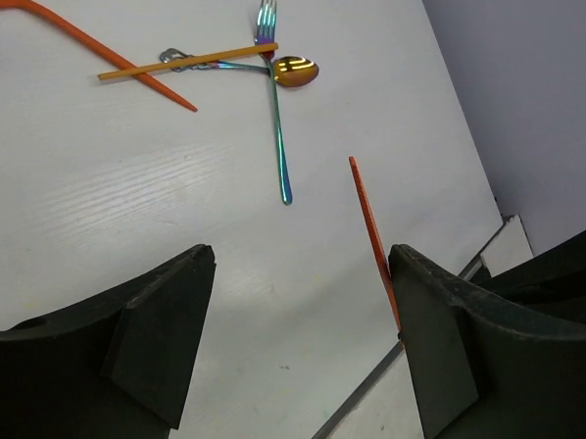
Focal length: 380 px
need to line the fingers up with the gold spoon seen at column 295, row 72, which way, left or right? Left.
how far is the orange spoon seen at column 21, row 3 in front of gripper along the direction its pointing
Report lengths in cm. 18.5 centimeters.
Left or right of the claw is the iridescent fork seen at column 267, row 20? Left.
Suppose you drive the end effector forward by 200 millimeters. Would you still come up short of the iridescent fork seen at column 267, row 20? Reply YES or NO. YES.
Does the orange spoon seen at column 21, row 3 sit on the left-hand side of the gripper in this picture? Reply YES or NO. YES.
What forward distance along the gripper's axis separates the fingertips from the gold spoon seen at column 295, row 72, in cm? 27.7 centimeters.
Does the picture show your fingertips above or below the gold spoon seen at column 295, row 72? Below.
